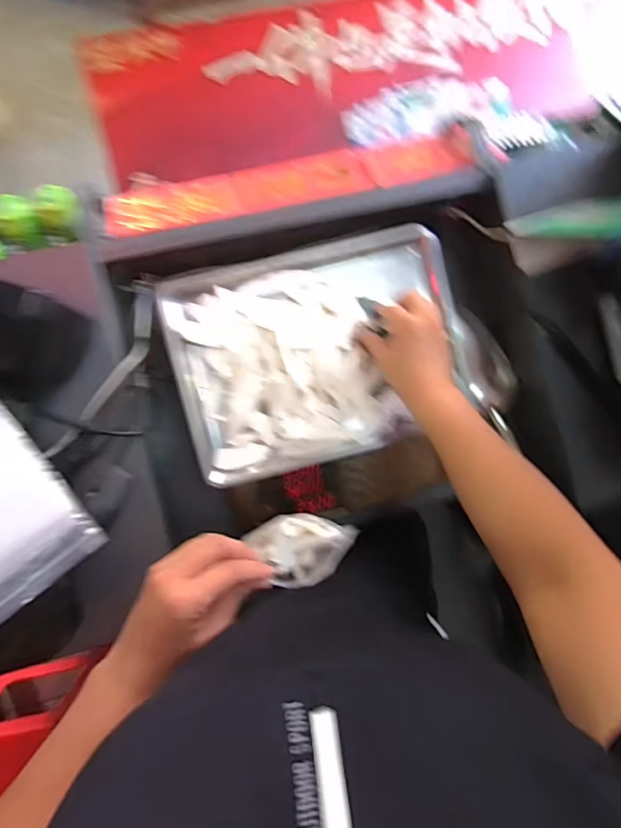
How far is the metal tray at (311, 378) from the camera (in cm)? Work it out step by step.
Edge pixels: (178, 391), (459, 321)
Actual size ≈ 36.9 cm
Size in pixels = √((459 − 178)² + (391 − 321)²) = 290 px
Focal length ≈ 510 px
Distance = focal length × actual size ÷ size in pixels = 510 × 36.9 ÷ 290 = 64.9 cm
